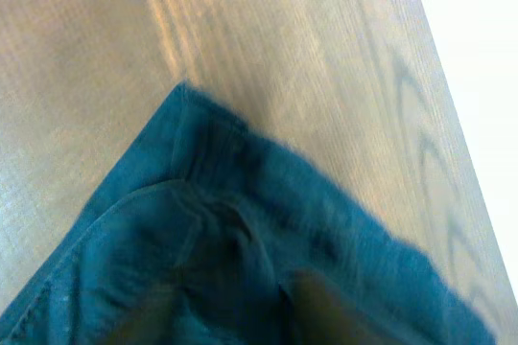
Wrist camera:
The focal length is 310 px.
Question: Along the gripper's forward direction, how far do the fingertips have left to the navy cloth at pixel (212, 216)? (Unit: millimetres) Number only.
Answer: 109

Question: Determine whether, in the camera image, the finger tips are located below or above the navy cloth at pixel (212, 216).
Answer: below

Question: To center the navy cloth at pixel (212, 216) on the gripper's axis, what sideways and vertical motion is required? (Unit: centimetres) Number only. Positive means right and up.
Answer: [-1.5, -4.8]

